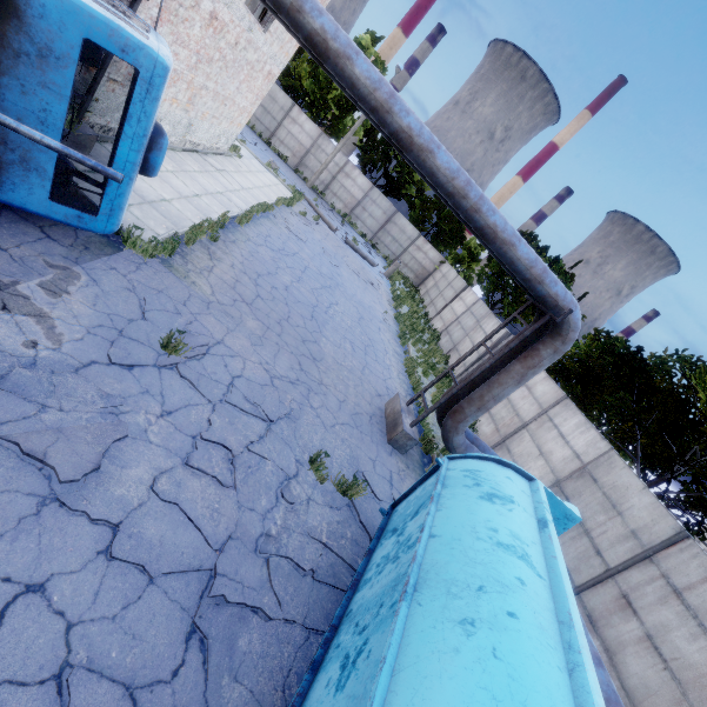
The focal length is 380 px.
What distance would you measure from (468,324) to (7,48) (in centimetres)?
2177

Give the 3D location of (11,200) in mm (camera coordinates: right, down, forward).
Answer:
(-4857, -2171, 5297)

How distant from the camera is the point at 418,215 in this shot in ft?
118

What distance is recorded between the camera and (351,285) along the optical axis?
18243 mm

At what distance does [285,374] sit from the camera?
8.24 metres

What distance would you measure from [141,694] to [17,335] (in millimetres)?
4021

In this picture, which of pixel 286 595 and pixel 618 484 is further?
pixel 618 484

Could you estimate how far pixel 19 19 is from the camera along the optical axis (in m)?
4.19

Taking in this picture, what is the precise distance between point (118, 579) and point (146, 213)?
7.88m

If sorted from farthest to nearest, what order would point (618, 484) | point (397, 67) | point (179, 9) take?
1. point (397, 67)
2. point (618, 484)
3. point (179, 9)

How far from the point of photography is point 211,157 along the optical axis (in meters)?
16.0

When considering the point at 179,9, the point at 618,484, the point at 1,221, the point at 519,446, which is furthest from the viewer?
the point at 519,446

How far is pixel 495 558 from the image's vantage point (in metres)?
3.67

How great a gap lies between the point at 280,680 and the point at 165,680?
4.03ft

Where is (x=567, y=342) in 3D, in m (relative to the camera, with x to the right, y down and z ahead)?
(4.74, -0.24, 8.37)

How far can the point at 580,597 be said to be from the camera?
9220mm

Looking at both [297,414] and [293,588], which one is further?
[297,414]

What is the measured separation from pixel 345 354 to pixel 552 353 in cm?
563

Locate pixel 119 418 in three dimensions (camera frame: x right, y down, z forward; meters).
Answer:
(-2.93, 0.81, 4.69)

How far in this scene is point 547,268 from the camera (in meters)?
7.80

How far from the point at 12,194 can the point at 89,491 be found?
4.43 metres

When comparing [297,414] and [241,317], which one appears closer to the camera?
[297,414]

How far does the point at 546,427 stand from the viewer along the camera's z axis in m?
13.4
